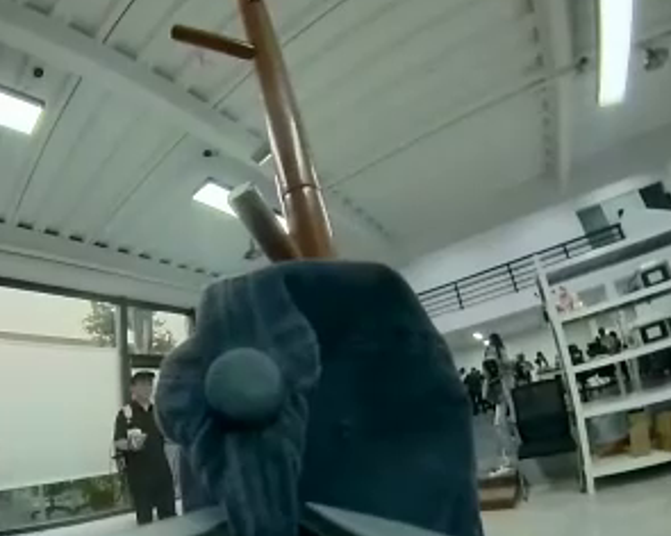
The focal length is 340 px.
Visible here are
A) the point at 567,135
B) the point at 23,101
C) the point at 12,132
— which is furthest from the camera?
the point at 567,135

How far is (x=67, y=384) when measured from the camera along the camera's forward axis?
2.36 meters

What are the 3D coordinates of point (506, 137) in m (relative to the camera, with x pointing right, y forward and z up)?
(1.366, 2.661, 1.065)

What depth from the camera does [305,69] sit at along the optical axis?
1.83m

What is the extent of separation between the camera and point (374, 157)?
103.71 inches

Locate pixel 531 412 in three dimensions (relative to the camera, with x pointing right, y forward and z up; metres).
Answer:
(1.754, 2.693, -1.195)

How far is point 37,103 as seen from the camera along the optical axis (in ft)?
3.79

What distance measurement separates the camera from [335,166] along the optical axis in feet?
8.71

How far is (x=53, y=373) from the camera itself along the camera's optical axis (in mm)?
2296

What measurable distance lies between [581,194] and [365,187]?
7.045 ft

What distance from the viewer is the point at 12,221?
2.05 meters

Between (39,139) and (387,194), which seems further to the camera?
(387,194)

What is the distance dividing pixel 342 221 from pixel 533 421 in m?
2.45

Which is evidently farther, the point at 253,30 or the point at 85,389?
the point at 85,389

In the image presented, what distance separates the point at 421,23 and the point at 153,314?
3.39m

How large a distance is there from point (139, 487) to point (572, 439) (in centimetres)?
345.9

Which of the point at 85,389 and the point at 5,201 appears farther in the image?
the point at 85,389

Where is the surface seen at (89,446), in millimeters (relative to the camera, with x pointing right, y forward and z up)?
(-2197, 2333, -1558)

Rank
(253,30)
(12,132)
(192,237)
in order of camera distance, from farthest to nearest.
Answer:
(192,237) → (12,132) → (253,30)

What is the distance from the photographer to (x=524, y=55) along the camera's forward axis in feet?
6.44

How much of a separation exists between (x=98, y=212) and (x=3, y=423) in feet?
6.31

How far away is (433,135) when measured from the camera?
2.52 m

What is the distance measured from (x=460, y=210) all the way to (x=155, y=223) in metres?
2.97
